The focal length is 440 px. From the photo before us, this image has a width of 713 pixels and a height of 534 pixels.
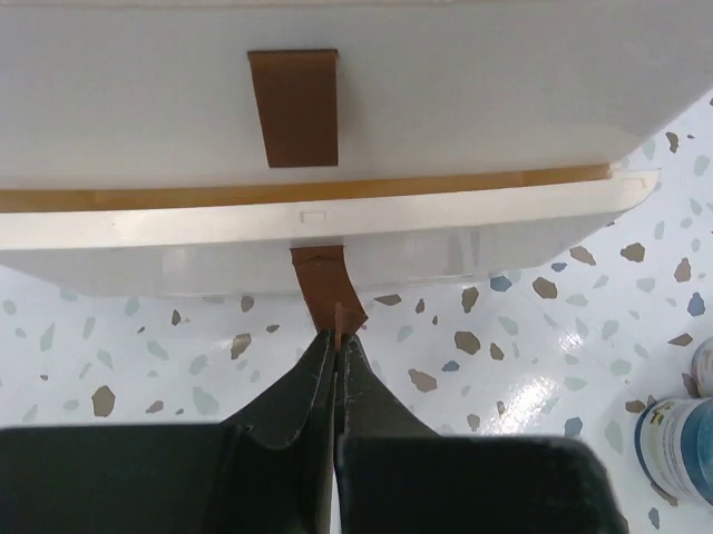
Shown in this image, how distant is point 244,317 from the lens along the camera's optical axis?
0.29 m

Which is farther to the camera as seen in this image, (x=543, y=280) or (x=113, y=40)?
(x=543, y=280)

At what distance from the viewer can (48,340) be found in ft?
0.93

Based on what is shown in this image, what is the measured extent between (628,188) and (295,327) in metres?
0.21

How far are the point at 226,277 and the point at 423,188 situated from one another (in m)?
0.11

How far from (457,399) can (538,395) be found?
5.6 centimetres

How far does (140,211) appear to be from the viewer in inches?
5.98

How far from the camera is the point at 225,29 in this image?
9.3 cm

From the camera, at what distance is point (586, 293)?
312mm

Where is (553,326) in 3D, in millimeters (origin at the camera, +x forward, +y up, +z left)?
(304, -39, -133)

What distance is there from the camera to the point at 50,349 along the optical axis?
0.28 m

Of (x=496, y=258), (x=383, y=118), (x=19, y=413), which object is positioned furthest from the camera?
(x=19, y=413)

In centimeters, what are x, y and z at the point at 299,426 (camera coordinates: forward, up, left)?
(7.2, -2.6, 1.1)

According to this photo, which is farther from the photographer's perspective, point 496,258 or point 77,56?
point 496,258

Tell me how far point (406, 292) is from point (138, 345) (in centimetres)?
18.3

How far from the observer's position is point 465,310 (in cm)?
30.4

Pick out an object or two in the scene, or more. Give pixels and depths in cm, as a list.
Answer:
- tape roll [680, 444]: 24.6 cm

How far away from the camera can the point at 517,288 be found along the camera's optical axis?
1.019ft
